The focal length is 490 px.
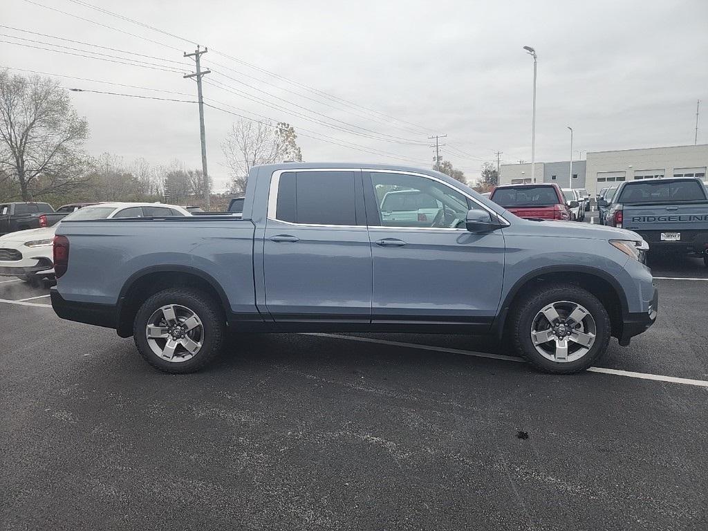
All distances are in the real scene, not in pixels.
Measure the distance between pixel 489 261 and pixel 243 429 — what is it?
2424 millimetres

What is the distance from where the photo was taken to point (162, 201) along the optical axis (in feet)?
166

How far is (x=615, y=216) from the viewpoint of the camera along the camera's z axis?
30.8 ft

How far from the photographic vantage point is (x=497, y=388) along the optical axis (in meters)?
4.10

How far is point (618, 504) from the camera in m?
2.51

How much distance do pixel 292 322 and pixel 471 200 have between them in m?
1.94

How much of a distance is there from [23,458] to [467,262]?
349 centimetres

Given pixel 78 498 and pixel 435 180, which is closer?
pixel 78 498

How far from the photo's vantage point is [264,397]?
3984mm

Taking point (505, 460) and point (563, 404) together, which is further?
point (563, 404)

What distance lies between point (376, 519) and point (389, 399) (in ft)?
4.81

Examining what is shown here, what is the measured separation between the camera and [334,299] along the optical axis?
436cm

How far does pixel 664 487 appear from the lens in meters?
2.63

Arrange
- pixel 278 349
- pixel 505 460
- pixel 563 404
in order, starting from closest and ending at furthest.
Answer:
pixel 505 460
pixel 563 404
pixel 278 349

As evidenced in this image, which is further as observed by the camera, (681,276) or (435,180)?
(681,276)

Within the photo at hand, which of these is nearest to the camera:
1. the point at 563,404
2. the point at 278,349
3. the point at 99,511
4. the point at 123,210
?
the point at 99,511

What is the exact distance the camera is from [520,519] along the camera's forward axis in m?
2.41

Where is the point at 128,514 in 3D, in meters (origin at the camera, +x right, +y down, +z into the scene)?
(-1.14, 1.26, 2.49)

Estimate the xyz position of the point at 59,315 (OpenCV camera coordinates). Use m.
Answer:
(-2.79, 0.47, 4.66)

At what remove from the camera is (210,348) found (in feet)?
14.7

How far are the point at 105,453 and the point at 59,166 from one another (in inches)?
1467

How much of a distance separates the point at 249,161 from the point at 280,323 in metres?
34.7

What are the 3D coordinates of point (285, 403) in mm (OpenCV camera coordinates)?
(-538, 1078, 3846)
